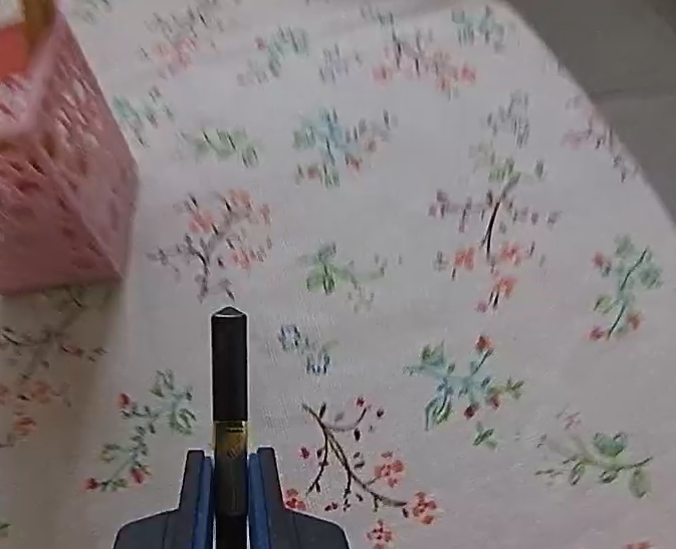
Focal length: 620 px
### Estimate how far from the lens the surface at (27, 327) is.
Somewhere near 24.8 cm.

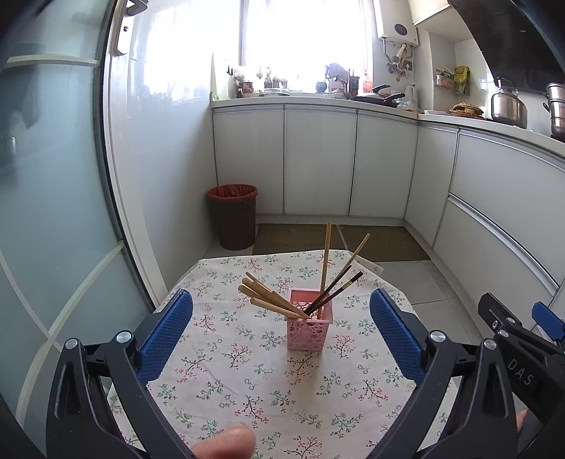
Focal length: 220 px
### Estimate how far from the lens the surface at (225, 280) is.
Somewhere near 54.4 cm.

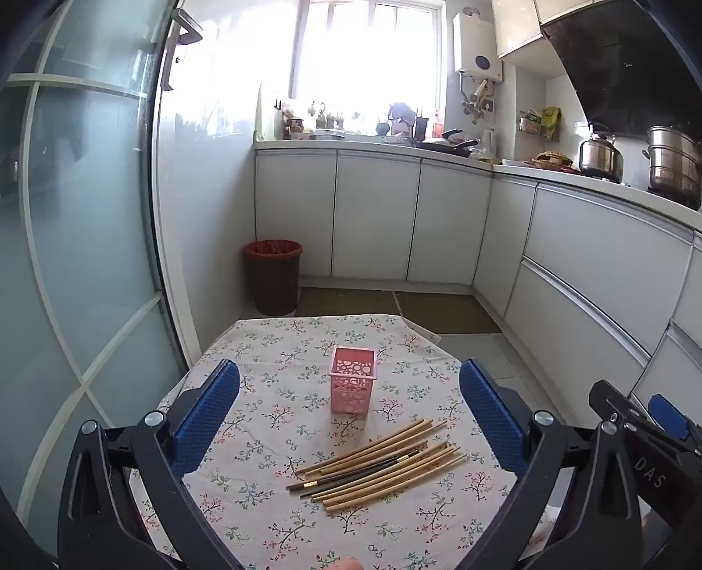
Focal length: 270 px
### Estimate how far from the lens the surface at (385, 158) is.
Somewhere near 117.0 cm.

